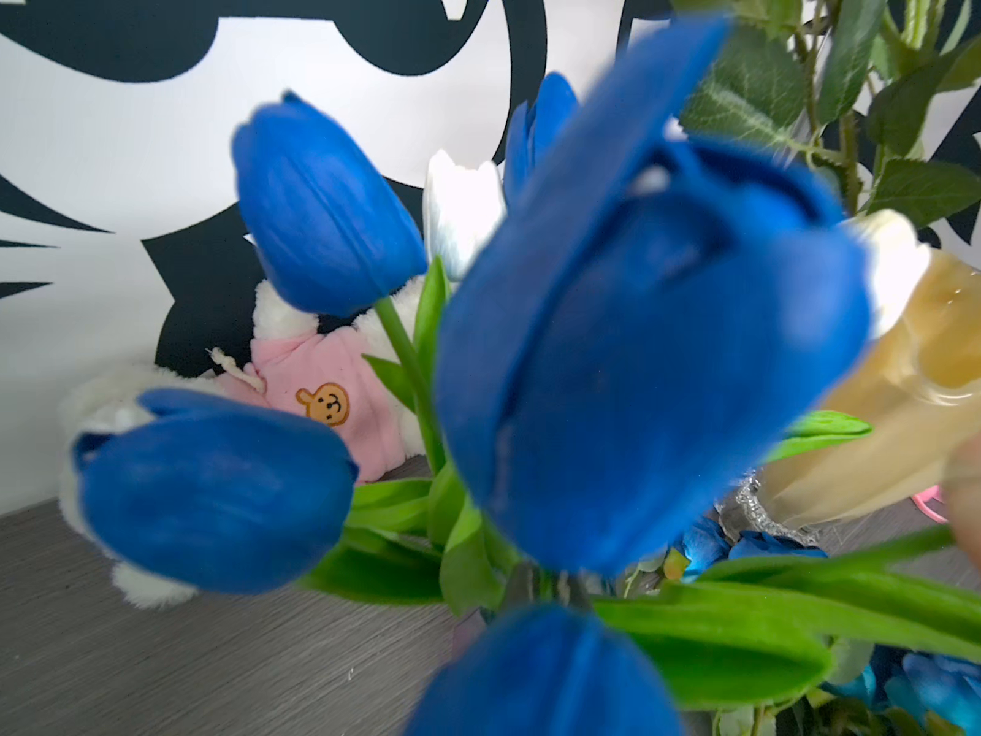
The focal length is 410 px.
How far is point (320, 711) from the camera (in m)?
0.25
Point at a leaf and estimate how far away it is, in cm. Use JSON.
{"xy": [929, 190], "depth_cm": 15.5}
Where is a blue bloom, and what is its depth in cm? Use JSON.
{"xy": [553, 676], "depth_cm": 5.2}
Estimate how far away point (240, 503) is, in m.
0.07
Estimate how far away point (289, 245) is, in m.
0.08
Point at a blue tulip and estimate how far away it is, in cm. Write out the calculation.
Location: (340, 246)
Opposite edges: (256, 245), (374, 168)
Span in pixels = √((374 − 256)² + (245 − 168)²) = 141 px
Actual span ≈ 2.8 cm
Distance = focal length × actual span ÷ span in pixels = 410 × 2.8 ÷ 141 = 8.1 cm
